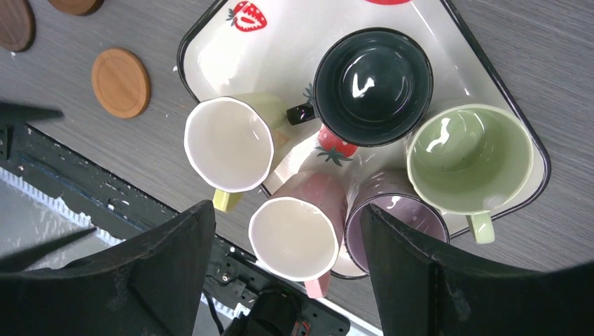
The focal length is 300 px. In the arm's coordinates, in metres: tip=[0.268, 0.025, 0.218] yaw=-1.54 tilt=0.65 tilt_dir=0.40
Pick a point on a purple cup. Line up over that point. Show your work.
Purple cup: pixel (387, 190)
Spot straight below the gripper: (338, 139)
Gap right in the picture: about 0.053 m
Gap up in the picture: about -0.030 m
Picture right, in the arm's axes = (cos(yaw), sin(yaw)) = (cos(-1.54), sin(-1.54)) = (0.031, -1.000)
Picture up, in the arm's axes = (-sin(yaw), cos(yaw)) = (1.000, 0.031)
Move = gap right * picture right + gap up * picture up = 0.053 * (0.031, -1.000) + (-0.030) * (1.000, 0.031) = (-0.028, -0.054) m
Target = tip + move = (0.268, 0.025) + (-0.028, -0.054) = (0.240, -0.029) m
Distance to move = sqrt((-0.028)^2 + (-0.054)^2) = 0.061 m
Already lined up (within 0.02 m)? 0.061 >= 0.02, so no
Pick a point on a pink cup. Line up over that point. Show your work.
Pink cup: pixel (295, 232)
Spot straight below the gripper: (338, 139)
Gap right in the picture: about -0.025 m
Gap up in the picture: about -0.072 m
Picture right, in the arm's axes = (cos(yaw), sin(yaw)) = (cos(-1.54), sin(-1.54)) = (0.031, -1.000)
Picture up, in the arm's axes = (-sin(yaw), cos(yaw)) = (1.000, 0.031)
Move = gap right * picture right + gap up * picture up = -0.025 * (0.031, -1.000) + (-0.072) * (1.000, 0.031) = (-0.073, 0.023) m
Target = tip + move = (0.268, 0.025) + (-0.073, 0.023) = (0.195, 0.048) m
Distance to move = sqrt((-0.073)^2 + 0.023^2) = 0.077 m
Already lined up (within 0.02 m)? 0.077 >= 0.02, so no
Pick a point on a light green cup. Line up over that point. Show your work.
Light green cup: pixel (468, 147)
Spot straight below the gripper: (338, 139)
Gap right in the picture: about 0.131 m
Gap up in the picture: about 0.000 m
Picture right, in the arm's axes = (cos(yaw), sin(yaw)) = (cos(-1.54), sin(-1.54)) = (0.031, -1.000)
Picture up, in the arm's axes = (-sin(yaw), cos(yaw)) = (1.000, 0.031)
Move = gap right * picture right + gap up * picture up = 0.131 * (0.031, -1.000) + 0.000 * (1.000, 0.031) = (0.004, -0.131) m
Target = tip + move = (0.268, 0.025) + (0.004, -0.131) = (0.272, -0.106) m
Distance to move = sqrt(0.004^2 + (-0.131)^2) = 0.131 m
Already lined up (within 0.02 m)? 0.131 >= 0.02, so no
